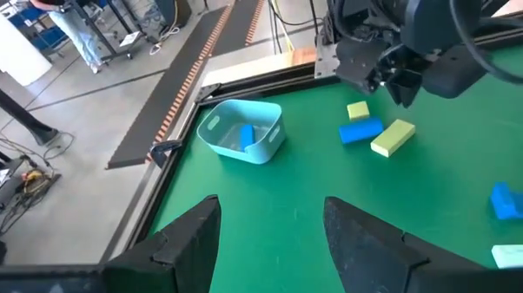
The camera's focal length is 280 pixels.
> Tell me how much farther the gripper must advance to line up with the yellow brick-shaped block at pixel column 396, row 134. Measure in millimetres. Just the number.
305
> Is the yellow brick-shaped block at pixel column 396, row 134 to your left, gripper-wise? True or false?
false
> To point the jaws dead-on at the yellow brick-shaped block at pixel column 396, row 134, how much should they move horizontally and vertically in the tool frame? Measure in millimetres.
right by 209, then down by 53
